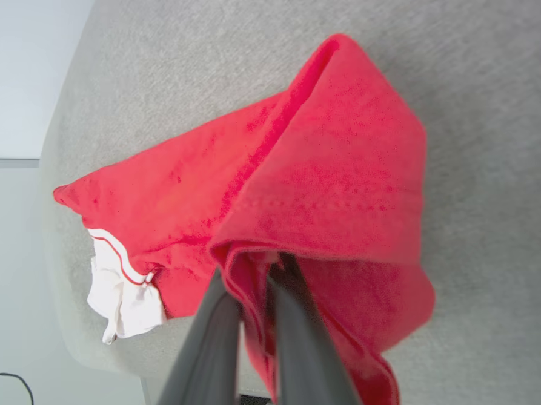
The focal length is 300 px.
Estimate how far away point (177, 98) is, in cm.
23.8
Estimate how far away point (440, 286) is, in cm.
13.1
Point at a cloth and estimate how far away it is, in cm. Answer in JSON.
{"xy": [124, 298], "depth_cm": 32.0}
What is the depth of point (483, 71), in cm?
10.9
